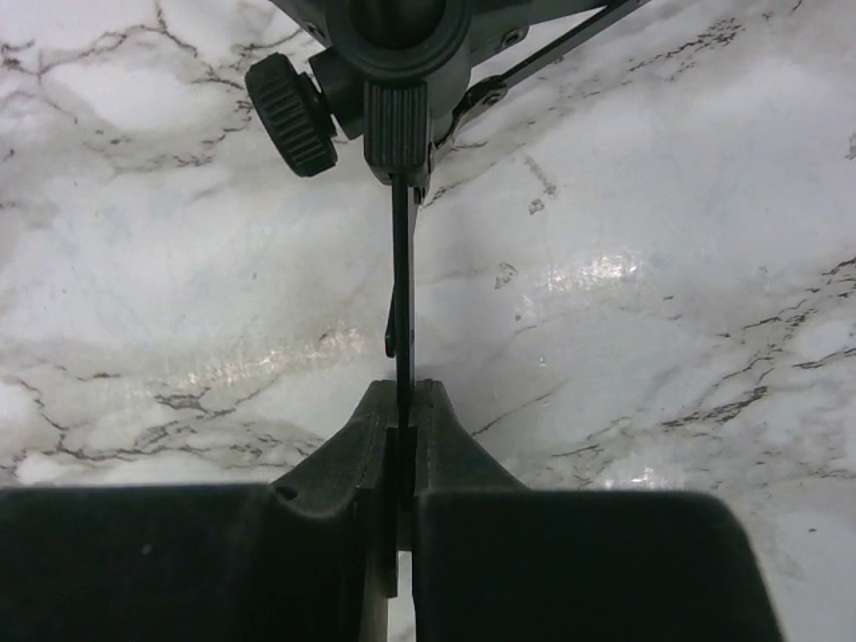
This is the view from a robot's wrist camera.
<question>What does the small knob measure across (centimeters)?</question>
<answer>around 1.2 centimeters</answer>
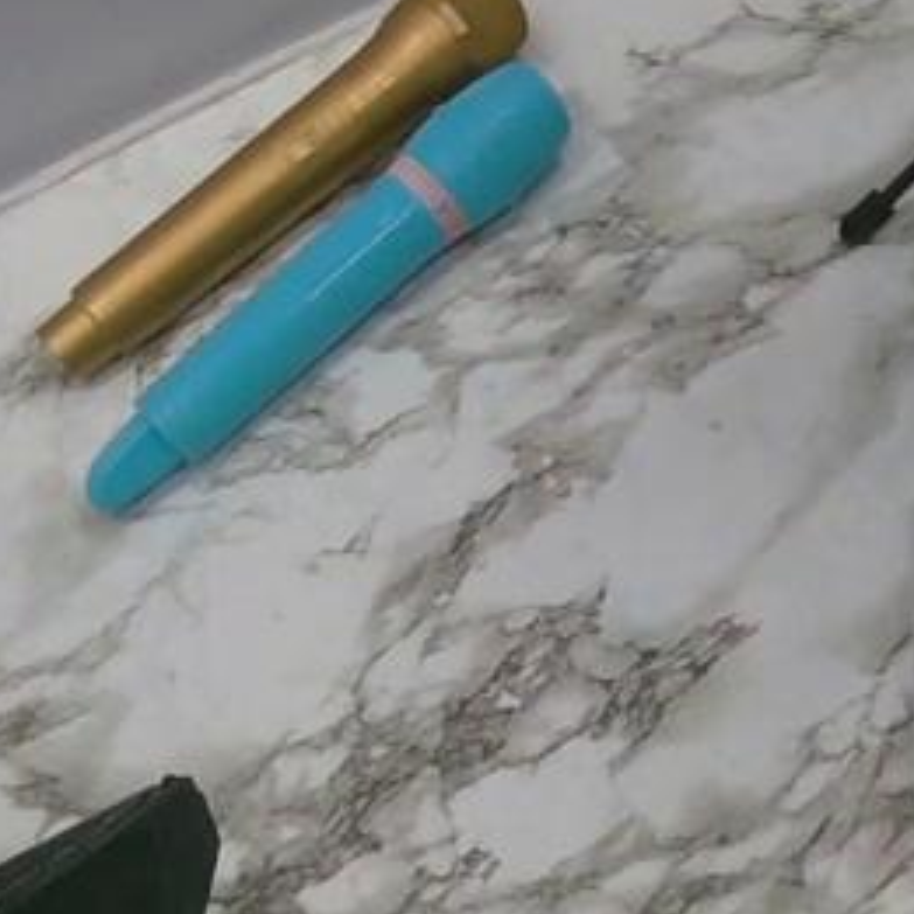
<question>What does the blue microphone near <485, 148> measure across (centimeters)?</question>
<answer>around 3.4 centimeters</answer>
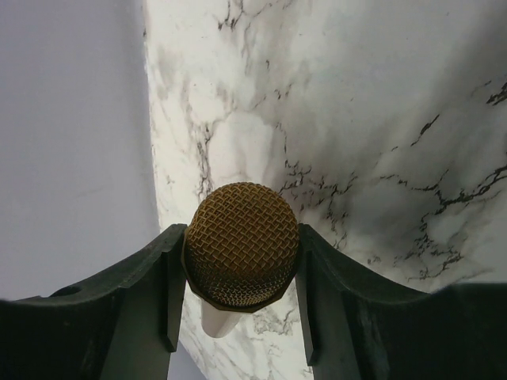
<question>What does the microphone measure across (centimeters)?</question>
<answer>around 4.6 centimeters</answer>
